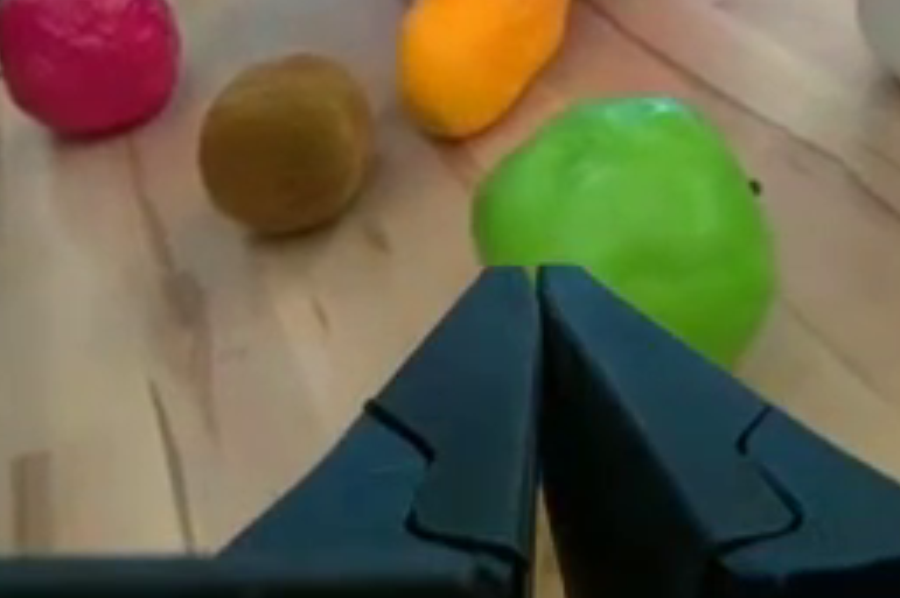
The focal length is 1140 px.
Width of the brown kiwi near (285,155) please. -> 5.8 cm
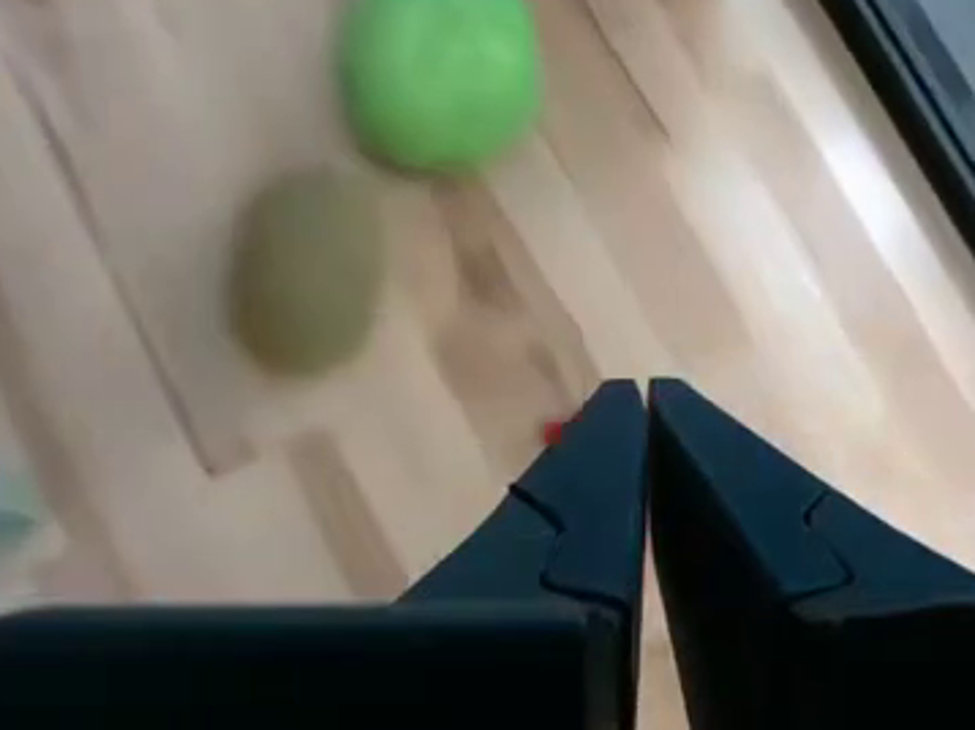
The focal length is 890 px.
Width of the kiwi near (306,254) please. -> 4.8 cm
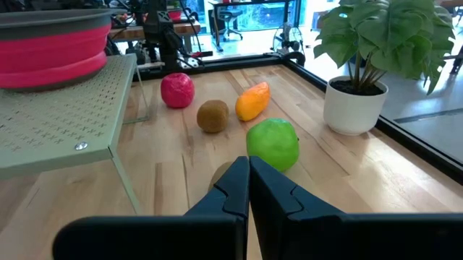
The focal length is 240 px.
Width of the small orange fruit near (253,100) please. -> 5.3 cm
